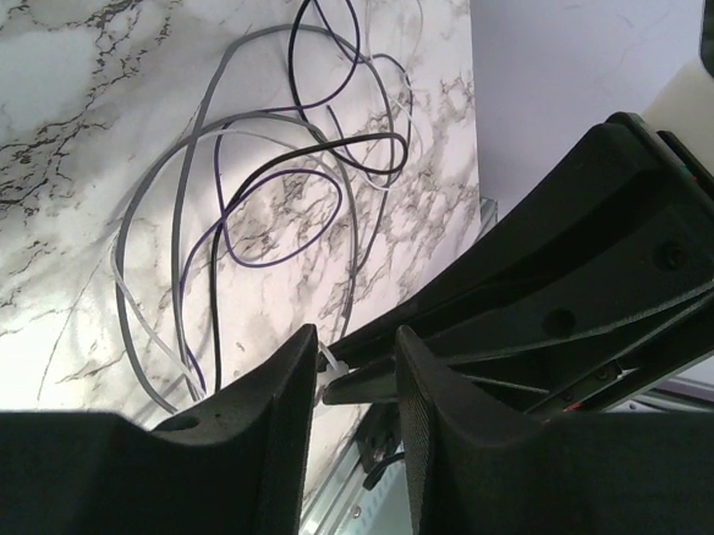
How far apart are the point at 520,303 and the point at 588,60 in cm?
50.9

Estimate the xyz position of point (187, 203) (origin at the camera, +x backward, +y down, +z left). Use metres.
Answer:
(-0.214, -0.029, 0.075)

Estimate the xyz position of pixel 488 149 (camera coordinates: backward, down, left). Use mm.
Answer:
(-646, -159, -178)

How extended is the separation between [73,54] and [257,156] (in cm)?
9.7

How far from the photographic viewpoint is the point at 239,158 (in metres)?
0.237

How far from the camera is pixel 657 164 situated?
129 mm

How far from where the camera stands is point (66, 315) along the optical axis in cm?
17.4

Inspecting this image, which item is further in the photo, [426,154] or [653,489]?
[426,154]

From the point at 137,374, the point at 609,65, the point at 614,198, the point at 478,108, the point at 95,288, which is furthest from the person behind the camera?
the point at 478,108

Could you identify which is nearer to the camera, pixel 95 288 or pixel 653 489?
pixel 653 489

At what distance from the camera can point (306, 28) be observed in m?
0.268

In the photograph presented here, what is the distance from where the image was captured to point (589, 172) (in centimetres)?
13.5

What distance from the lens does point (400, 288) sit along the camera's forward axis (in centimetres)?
42.7

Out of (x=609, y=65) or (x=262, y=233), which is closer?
(x=262, y=233)

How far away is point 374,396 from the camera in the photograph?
6.59 inches

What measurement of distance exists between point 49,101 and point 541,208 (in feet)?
0.535

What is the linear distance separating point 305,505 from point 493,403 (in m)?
0.298

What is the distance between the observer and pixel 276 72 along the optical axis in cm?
25.2

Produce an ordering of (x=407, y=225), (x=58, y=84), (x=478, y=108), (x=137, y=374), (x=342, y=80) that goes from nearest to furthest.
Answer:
(x=58, y=84), (x=137, y=374), (x=342, y=80), (x=407, y=225), (x=478, y=108)

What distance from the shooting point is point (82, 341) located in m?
0.180

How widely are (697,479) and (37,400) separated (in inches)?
7.71

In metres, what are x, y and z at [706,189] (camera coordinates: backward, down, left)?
(-0.131, -0.022, -0.097)

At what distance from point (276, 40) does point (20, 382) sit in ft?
0.636
